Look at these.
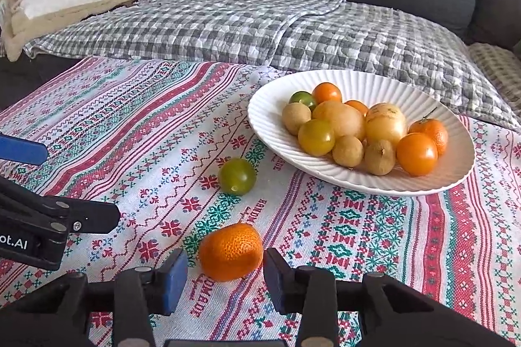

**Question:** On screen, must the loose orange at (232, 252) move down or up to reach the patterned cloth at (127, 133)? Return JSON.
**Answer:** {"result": "up"}

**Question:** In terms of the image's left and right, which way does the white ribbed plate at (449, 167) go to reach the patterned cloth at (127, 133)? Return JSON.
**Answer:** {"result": "left"}

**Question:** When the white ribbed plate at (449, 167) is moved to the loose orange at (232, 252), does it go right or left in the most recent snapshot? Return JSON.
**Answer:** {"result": "left"}

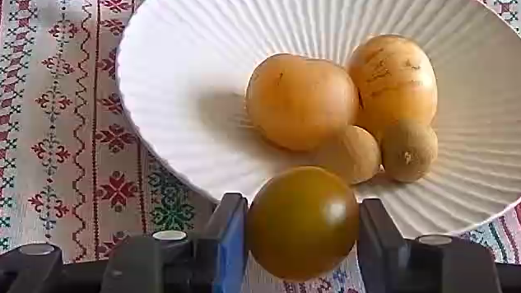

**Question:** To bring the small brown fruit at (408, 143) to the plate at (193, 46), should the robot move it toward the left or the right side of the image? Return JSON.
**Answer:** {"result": "left"}

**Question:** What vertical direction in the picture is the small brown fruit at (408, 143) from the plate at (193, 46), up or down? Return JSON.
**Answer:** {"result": "down"}

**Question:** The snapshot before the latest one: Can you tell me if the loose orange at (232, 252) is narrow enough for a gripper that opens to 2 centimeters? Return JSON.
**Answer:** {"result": false}

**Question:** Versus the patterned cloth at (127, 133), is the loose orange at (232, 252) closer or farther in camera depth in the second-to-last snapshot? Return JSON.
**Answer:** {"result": "closer"}

